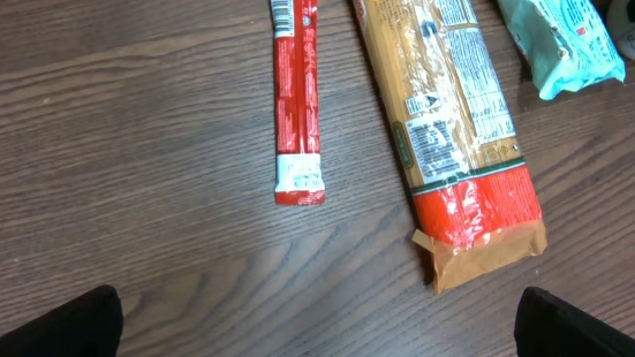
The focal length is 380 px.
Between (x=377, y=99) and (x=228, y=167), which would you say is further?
(x=377, y=99)

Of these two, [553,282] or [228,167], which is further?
[553,282]

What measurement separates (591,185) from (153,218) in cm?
32.7

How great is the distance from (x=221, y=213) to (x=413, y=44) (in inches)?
6.70

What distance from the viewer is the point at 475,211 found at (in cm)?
24.5

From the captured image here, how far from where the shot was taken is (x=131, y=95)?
0.245 m

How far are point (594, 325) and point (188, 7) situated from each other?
27.7cm

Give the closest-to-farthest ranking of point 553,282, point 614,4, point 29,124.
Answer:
1. point 29,124
2. point 553,282
3. point 614,4

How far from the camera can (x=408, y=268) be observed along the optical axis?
10.37 inches

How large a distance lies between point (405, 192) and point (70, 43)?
248mm

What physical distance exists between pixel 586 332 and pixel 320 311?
19.8cm

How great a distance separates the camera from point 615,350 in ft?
0.205

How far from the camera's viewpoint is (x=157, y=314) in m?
0.234

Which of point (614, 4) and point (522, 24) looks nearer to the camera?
point (522, 24)

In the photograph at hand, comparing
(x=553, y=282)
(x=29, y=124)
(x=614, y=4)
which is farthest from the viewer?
(x=614, y=4)

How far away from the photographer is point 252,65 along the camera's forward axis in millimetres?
261

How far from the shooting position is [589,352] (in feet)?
0.216

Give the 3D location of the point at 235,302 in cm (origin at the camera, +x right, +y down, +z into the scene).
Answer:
(-5.3, 8.0, 24.3)

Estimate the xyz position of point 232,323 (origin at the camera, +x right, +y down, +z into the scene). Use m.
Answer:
(-0.055, 0.093, 0.241)

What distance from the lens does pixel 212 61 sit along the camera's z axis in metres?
0.256

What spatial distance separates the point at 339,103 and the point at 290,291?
0.135 m

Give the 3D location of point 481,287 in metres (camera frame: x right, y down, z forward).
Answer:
(0.118, 0.079, 0.271)

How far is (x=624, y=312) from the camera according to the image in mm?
287
